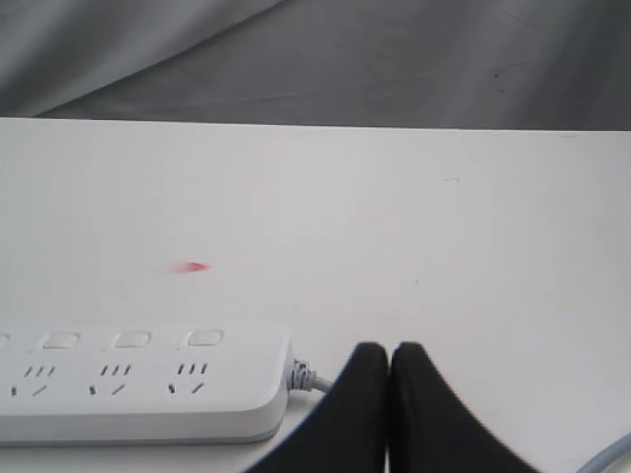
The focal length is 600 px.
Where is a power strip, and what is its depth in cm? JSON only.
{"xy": [141, 389], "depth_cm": 31.7}
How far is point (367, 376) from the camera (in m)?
0.100
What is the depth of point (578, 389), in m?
0.354
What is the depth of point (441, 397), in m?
0.093
